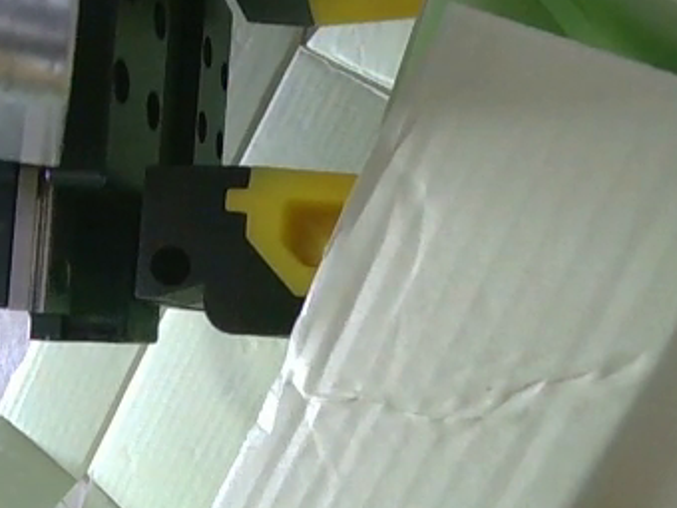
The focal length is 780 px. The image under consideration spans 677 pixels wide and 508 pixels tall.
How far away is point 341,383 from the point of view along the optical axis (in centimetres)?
8.1

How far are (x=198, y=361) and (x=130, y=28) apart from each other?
0.359 feet

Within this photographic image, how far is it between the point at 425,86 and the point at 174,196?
4.8 centimetres

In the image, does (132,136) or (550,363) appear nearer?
(550,363)

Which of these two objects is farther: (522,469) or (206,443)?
(206,443)

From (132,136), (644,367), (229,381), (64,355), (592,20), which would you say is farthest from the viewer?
(64,355)

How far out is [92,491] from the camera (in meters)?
0.22

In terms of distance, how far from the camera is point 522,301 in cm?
7.5

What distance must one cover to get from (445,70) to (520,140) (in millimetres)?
12

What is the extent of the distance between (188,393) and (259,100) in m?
0.08

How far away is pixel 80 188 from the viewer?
11.7cm

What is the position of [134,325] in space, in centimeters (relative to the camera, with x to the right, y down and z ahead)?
(-3.5, 1.3, 13.7)

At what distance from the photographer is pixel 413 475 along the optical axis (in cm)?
7.6

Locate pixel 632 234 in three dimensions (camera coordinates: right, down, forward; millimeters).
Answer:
(27, -2, 71)

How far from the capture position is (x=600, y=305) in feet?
0.23

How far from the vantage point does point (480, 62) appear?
3.15 inches

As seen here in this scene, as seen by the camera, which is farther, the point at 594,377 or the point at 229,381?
the point at 229,381

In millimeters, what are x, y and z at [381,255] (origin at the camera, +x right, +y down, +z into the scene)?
(5, 0, 83)

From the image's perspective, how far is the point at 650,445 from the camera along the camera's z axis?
82 mm

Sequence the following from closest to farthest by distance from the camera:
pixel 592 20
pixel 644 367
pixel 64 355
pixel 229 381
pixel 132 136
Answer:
pixel 644 367, pixel 592 20, pixel 132 136, pixel 229 381, pixel 64 355

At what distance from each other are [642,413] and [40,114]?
0.07 meters

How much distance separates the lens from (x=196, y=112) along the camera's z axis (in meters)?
0.15

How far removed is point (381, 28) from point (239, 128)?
0.156 ft
